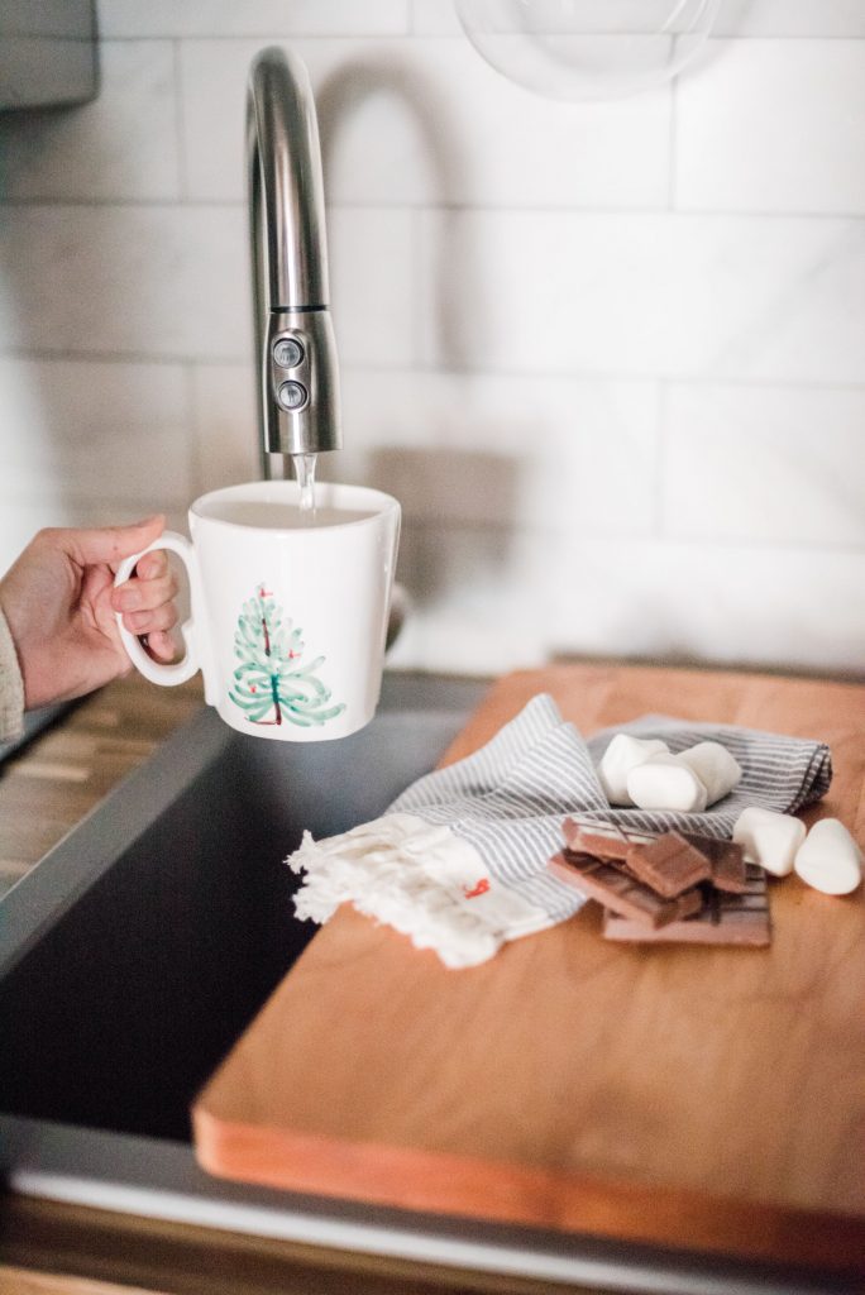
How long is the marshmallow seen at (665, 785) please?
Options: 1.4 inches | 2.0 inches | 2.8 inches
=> 1.4 inches
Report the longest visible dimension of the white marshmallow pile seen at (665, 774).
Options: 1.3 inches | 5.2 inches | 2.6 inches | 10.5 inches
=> 2.6 inches
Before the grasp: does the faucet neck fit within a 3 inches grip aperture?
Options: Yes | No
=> Yes
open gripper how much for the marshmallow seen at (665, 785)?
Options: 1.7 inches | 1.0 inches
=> 1.0 inches
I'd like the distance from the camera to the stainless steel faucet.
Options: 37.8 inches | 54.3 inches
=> 37.8 inches
